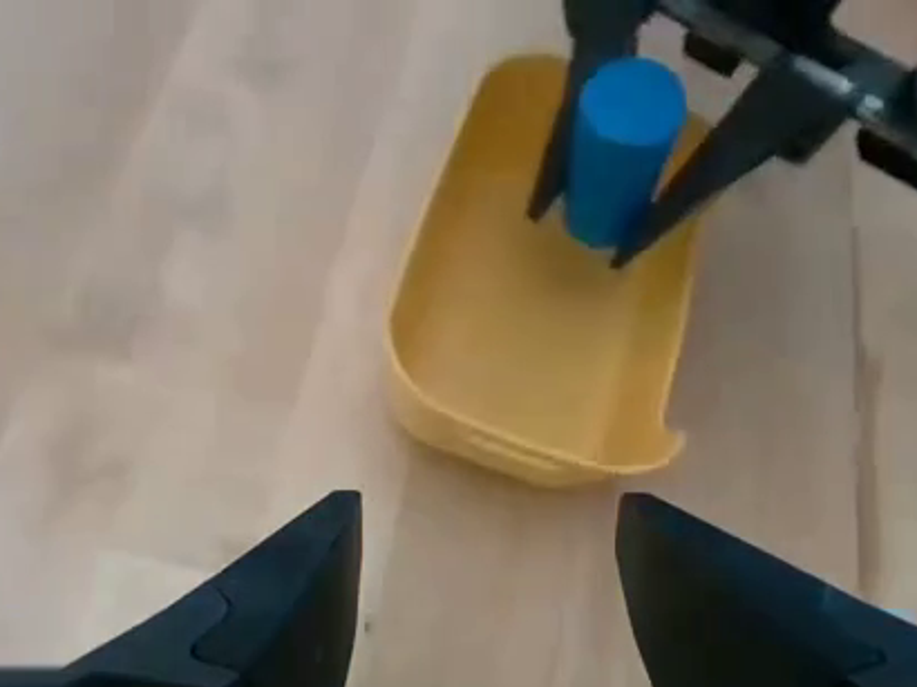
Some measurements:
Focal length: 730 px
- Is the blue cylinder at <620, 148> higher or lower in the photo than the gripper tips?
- higher
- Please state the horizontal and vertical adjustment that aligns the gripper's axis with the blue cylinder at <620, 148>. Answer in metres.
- right: 0.047 meters, up: 0.055 meters
